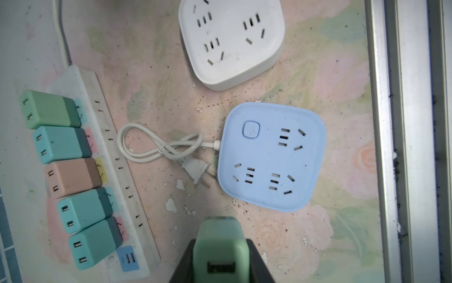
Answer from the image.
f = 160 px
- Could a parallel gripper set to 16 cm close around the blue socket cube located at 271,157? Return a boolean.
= true
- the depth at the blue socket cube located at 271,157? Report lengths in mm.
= 159
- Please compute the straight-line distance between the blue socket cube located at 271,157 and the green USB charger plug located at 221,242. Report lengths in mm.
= 108
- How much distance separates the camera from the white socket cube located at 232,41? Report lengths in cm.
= 15.7
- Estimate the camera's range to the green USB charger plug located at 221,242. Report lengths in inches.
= 2.7
